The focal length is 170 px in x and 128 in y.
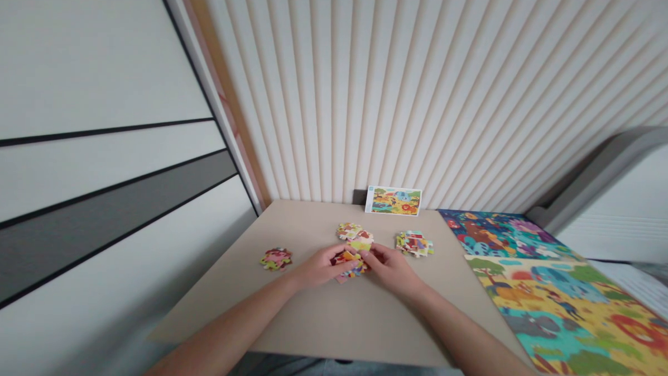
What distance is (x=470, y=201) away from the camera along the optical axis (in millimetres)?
547

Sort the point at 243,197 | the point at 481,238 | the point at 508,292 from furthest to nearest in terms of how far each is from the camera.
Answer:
the point at 243,197 → the point at 481,238 → the point at 508,292

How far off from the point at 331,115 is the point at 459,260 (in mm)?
566

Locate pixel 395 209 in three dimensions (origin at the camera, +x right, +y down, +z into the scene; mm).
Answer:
(204, 94, 555)

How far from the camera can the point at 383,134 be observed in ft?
1.452

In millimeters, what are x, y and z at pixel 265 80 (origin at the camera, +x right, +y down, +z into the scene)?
(-151, -321, 402)

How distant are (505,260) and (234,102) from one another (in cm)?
84.6

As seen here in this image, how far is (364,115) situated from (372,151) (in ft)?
0.403

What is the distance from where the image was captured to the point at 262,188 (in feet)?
2.069

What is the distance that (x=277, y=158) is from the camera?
0.544m

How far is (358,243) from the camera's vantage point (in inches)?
14.35

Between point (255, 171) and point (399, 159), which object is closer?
point (399, 159)

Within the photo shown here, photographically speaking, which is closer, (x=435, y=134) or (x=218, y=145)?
(x=435, y=134)

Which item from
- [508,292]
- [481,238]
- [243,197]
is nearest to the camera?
[508,292]

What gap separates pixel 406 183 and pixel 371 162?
0.482ft

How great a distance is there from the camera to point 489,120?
0.375 meters

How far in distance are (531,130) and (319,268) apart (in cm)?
63.7

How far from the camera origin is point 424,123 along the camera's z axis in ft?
1.330

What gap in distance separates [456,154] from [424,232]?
30.8 centimetres

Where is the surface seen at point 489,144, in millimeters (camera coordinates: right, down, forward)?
(413, -152, 414)

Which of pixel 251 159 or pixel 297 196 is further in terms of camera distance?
pixel 297 196

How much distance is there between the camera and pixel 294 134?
1.578ft

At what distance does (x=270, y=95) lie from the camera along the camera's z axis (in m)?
0.418
